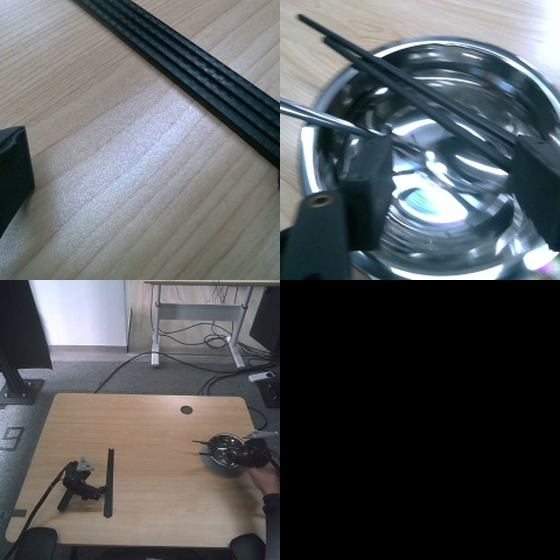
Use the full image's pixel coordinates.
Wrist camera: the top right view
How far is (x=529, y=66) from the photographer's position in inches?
5.61

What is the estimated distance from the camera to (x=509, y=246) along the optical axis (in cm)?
10.6

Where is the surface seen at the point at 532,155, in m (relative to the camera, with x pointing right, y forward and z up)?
(0.038, 0.083, -0.005)

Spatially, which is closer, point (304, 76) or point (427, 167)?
point (427, 167)

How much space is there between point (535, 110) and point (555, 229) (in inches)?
3.38

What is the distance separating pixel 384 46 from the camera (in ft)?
0.494

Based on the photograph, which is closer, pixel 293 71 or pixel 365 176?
pixel 365 176

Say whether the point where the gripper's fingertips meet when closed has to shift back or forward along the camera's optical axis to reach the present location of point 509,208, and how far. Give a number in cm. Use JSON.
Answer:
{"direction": "forward", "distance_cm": 1.9}

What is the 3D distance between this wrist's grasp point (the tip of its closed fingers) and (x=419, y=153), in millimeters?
48

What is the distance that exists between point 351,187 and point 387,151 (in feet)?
0.077

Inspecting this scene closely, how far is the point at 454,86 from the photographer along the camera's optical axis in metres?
0.165

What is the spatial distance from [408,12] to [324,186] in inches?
7.66

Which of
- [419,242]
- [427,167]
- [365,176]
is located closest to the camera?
[365,176]

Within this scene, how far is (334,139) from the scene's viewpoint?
13.3 cm

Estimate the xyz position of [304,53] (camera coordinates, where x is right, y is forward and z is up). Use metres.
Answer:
(-0.098, 0.221, 0.075)

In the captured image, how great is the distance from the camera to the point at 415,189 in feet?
0.509

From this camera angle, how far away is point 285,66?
21.4 cm

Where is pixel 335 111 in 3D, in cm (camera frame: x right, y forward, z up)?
(-4.5, 13.6, 1.5)

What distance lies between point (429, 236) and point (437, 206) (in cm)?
1.9

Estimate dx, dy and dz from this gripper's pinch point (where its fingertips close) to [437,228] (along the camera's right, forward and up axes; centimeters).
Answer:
(-0.4, 3.0, -4.3)

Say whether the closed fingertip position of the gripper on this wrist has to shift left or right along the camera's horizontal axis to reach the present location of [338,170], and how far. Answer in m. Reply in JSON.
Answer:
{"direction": "left", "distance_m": 0.055}

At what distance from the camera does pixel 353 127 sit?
0.444 ft

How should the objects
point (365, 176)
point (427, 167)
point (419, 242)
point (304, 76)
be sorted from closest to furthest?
point (365, 176) < point (419, 242) < point (427, 167) < point (304, 76)

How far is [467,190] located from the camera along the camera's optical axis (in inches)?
5.89

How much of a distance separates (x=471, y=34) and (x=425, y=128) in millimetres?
115

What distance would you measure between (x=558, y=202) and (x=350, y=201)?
58 millimetres

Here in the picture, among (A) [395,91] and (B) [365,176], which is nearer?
(B) [365,176]
